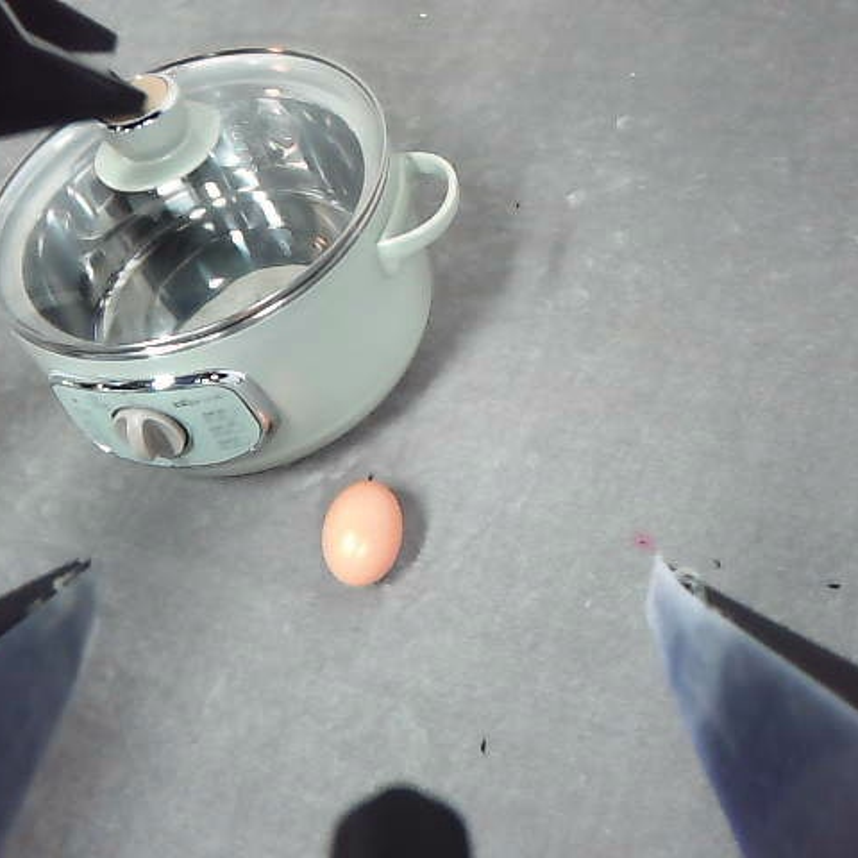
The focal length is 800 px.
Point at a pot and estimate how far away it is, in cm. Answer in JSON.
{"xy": [204, 263], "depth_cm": 53.4}
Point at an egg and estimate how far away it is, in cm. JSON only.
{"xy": [363, 528], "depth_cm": 41.7}
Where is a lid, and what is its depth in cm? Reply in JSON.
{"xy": [149, 233], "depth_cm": 51.2}
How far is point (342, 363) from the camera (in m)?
0.42
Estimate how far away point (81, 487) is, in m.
0.52
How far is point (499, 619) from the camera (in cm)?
41.2
